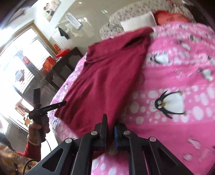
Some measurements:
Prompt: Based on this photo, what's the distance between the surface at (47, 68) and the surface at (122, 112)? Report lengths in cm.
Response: About 228.1 centimeters.

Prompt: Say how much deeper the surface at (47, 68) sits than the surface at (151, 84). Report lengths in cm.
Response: About 148.4 centimeters.

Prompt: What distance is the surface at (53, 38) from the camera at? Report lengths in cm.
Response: About 161.3 centimeters.

